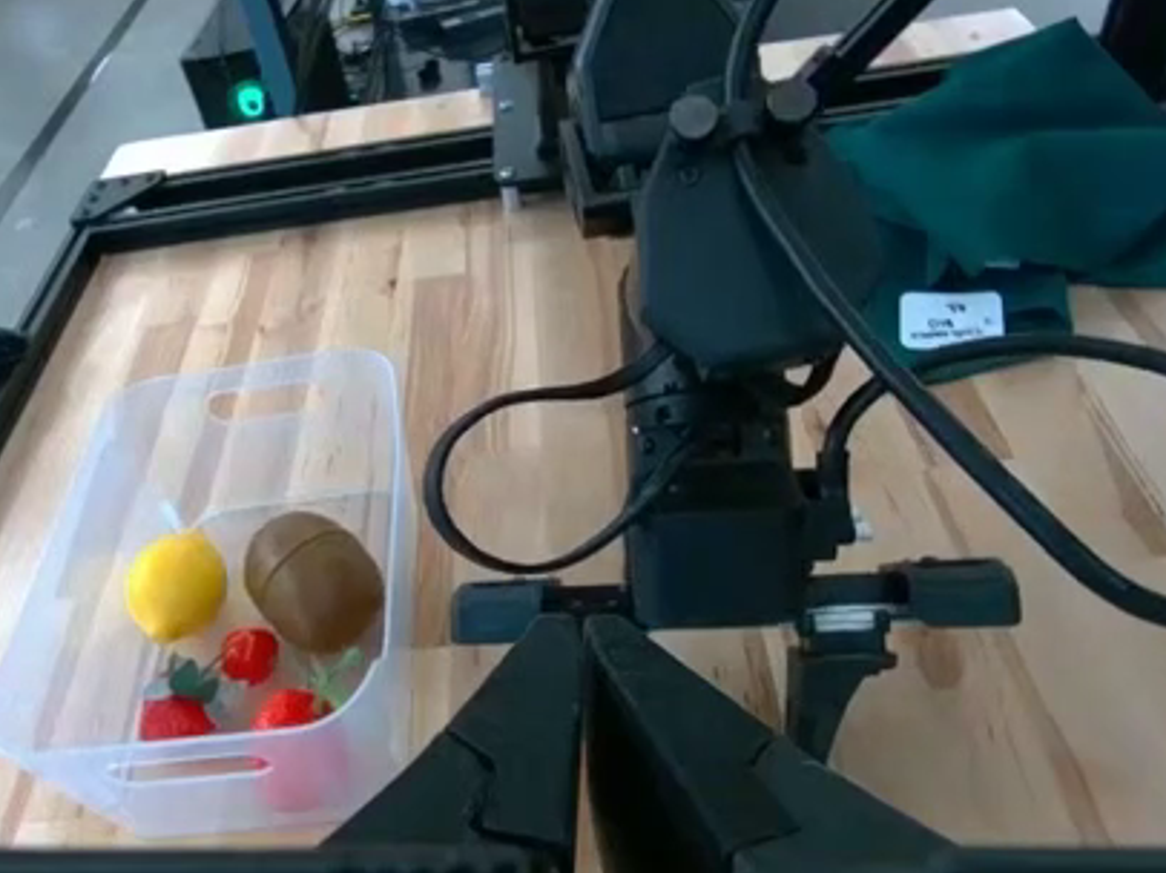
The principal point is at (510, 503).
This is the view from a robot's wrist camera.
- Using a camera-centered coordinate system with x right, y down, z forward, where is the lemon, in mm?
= (-152, 31, 427)
